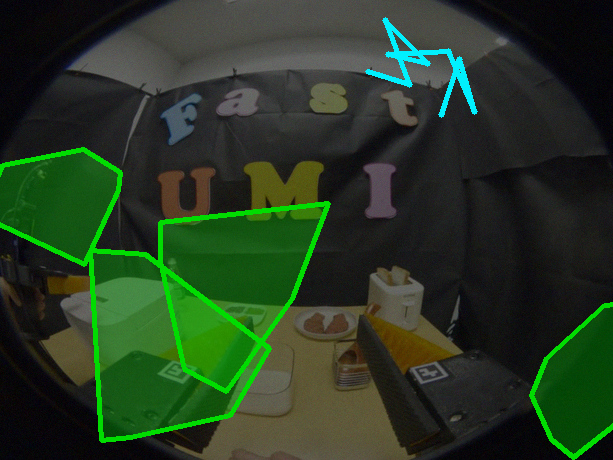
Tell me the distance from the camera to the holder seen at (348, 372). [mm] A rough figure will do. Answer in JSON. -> {"answer_mm": 303}
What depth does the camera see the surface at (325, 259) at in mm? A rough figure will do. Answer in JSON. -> {"answer_mm": 976}
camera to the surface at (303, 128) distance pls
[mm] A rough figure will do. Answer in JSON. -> {"answer_mm": 946}
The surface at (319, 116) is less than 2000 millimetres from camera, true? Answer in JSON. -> {"answer": true}
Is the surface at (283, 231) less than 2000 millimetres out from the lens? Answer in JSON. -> {"answer": true}
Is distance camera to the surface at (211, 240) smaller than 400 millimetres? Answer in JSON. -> {"answer": false}
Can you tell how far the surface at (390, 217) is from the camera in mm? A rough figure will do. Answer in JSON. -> {"answer_mm": 972}
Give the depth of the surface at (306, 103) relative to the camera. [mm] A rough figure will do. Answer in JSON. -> {"answer_mm": 947}
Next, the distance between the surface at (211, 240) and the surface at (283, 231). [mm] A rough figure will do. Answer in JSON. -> {"answer_mm": 345}
